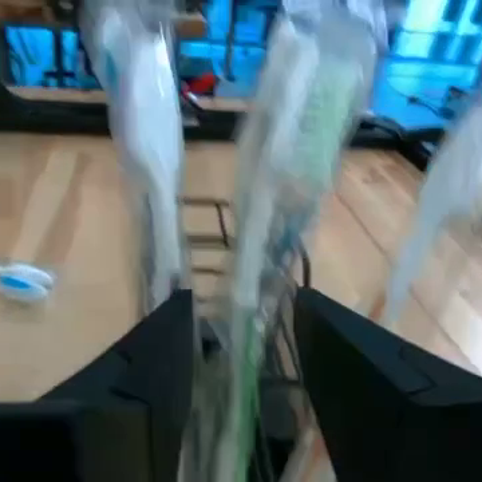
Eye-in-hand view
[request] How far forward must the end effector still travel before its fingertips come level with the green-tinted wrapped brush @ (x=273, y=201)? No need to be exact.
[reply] 1 cm.
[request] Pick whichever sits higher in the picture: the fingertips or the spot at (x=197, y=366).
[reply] The fingertips.
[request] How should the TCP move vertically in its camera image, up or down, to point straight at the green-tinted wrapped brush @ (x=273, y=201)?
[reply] Up.
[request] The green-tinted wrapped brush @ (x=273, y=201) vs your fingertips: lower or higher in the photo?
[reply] Higher.
